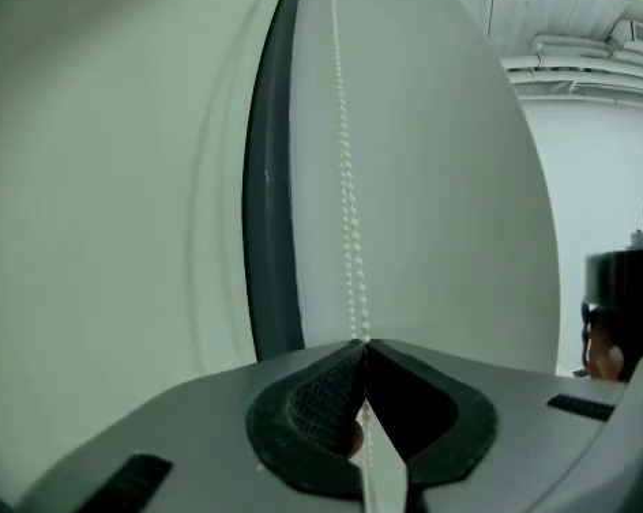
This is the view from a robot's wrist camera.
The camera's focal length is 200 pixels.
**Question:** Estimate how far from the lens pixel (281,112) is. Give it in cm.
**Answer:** Approx. 19.9 cm.

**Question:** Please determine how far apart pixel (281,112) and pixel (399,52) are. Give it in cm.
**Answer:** Approx. 14.2 cm.

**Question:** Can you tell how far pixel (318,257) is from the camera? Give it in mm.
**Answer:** Approx. 192 mm.

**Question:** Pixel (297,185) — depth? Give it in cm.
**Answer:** Approx. 20.4 cm.

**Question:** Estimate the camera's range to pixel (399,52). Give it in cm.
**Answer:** Approx. 14.4 cm.

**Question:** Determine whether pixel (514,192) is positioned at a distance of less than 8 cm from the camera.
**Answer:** No.

